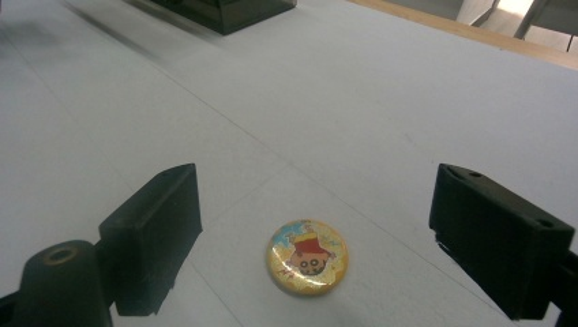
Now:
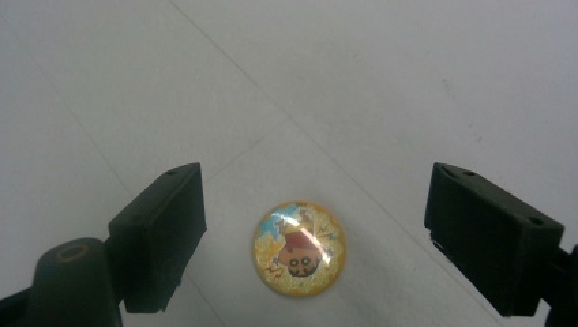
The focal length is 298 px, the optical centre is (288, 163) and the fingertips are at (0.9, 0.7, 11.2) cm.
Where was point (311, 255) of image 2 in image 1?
[318, 257]
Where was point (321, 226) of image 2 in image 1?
[324, 236]
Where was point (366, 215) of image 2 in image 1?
[361, 229]
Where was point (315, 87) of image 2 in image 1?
[308, 143]
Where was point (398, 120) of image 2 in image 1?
[375, 161]
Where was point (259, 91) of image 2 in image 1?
[265, 148]
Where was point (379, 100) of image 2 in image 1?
[358, 149]
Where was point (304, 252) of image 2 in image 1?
[312, 256]
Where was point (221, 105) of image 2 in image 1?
[235, 158]
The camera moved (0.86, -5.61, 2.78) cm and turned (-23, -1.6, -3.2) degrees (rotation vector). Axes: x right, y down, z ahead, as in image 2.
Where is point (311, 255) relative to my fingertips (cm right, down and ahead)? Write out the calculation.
Same point in image 1: (318, 257)
Lens distortion: small
Without the rotation = (318, 257) rotated by (23, 1.6, 3.2) degrees = (323, 136)
Parallax in y = 136 - 255 = -119 px
Pixels from centre = 136 - 163 = -27 px
Depth = (focal length * move down - pixels from centre * move ahead) / parallax = (298 * (-5.61) - (-27) * 2.78) / (-119) = (-1671.78 - (-75.06)) / (-119) = -1596.72 / (-119) = 13.4 cm
Right of the camera = (x - centre x) * depth / focal length = (311 - 288) * 13.4 / 298 = 1.0 cm
Down from the camera = (y - centre y) * depth / focal length = (255 - 163) * 13.4 / 298 = 4.1 cm
Offset = (right, down, depth) - fingertips = (1.0, 4.1, 13.4) - (0.9, 0.7, 11.2) = (0.1, 3.4, 2.2) cm
If I closed now, would that point be between the fingertips? no
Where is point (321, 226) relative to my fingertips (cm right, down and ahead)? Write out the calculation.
Same point in image 1: (324, 236)
Lens distortion: small
Without the rotation = (324, 236) rotated by (23, 1.6, 3.2) degrees = (331, 117)
Parallax in y = 117 - 226 = -109 px
Pixels from centre = 117 - 163 = -46 px
Depth = (focal length * move down - pixels from centre * move ahead) / parallax = (298 * (-5.61) - (-46) * 2.78) / (-109) = (-1671.78 - (-127.88)) / (-109) = -1543.9 / (-109) = 14.2 cm
Right of the camera = (x - centre x) * depth / focal length = (321 - 288) * 14.2 / 298 = 1.6 cm
Down from the camera = (y - centre y) * depth / focal length = (226 - 163) * 14.2 / 298 = 3.0 cm
Offset = (right, down, depth) - fingertips = (1.6, 3.0, 14.2) - (0.9, 0.7, 11.2) = (0.7, 2.3, 3.0) cm
If I closed now, would that point be between the fingertips? no
